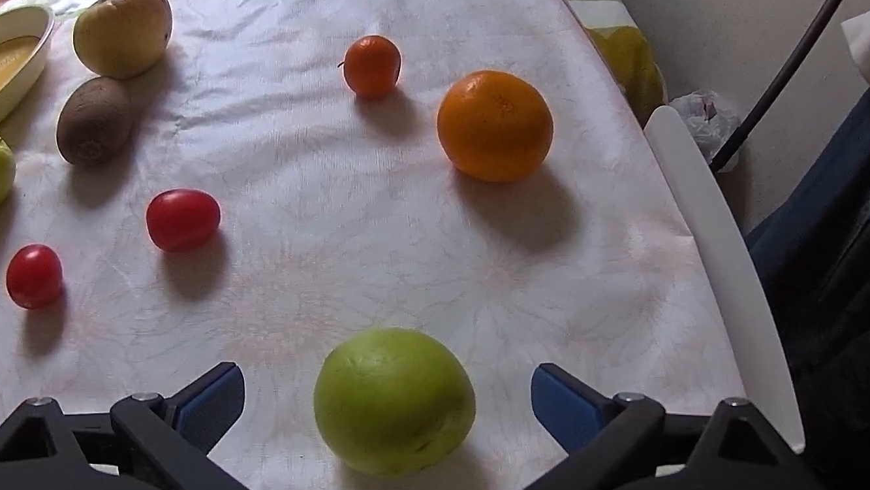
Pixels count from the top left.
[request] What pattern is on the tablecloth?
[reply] It has a faint, pale floral pattern.
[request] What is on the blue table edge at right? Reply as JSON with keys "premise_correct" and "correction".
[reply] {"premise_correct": false, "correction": "The edge at right is white, not blue."}
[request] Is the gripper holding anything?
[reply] No, its jaws are open.
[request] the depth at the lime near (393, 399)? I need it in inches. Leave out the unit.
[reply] 5.7
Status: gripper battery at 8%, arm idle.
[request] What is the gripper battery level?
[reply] 8%
